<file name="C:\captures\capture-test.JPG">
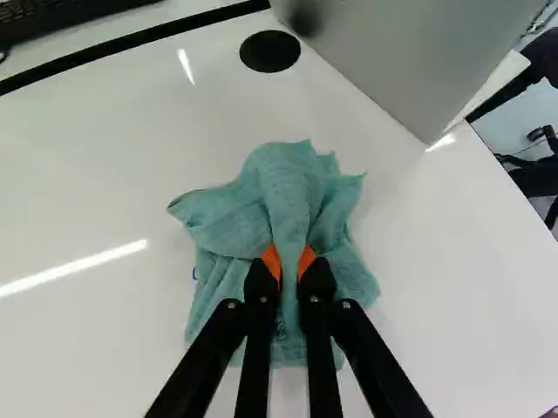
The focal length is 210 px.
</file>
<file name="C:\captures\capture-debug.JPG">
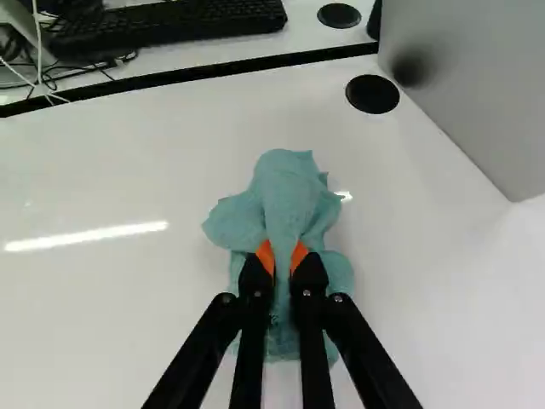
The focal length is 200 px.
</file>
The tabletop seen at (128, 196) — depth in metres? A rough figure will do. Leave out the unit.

0.27

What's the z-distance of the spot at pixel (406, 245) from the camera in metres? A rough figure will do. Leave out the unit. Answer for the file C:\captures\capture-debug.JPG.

0.25

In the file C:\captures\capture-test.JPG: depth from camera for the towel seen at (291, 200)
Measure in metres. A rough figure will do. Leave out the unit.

0.15

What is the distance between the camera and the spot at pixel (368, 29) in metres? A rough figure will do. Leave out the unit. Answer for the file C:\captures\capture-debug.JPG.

0.38

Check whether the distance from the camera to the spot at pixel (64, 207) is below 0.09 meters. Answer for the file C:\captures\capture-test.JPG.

Nope

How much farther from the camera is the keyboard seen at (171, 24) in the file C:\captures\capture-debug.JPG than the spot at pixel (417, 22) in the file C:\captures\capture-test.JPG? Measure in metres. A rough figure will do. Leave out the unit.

0.20

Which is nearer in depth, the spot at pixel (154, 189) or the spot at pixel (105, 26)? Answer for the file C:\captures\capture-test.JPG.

spot at pixel (154, 189)

